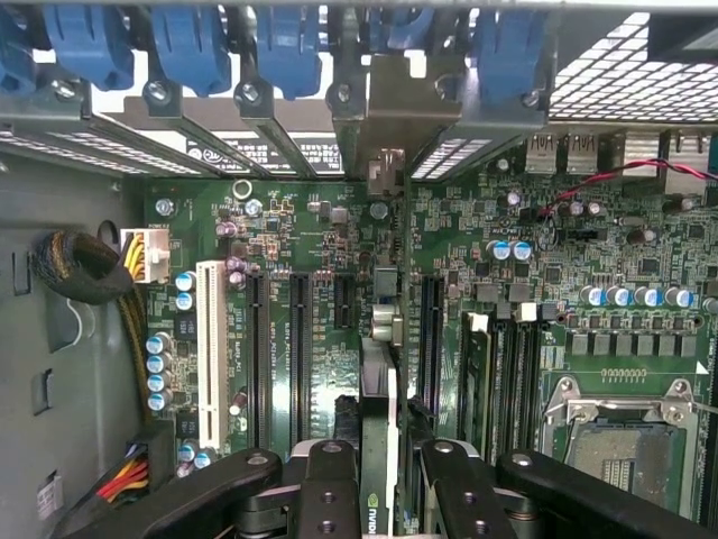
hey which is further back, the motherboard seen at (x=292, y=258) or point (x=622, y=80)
The motherboard seen at (x=292, y=258) is the more distant one.

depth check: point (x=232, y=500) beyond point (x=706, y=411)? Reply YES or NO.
NO

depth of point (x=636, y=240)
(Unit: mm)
I'd estimate 204 millimeters.

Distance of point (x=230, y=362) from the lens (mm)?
It's roughly 212 millimeters from the lens.

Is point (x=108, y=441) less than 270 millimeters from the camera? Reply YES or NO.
YES

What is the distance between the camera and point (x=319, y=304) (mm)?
It's roughly 210 millimeters from the lens.

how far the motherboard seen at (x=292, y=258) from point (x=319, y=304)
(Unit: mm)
Close to 25 millimeters.

